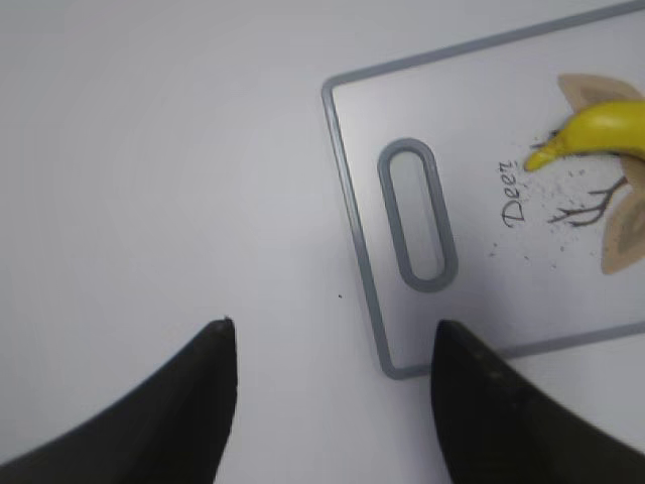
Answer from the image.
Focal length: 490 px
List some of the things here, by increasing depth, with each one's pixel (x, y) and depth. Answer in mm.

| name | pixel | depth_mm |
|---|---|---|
| yellow banana | [614, 126] | 292 |
| white cutting board | [523, 280] | 325 |

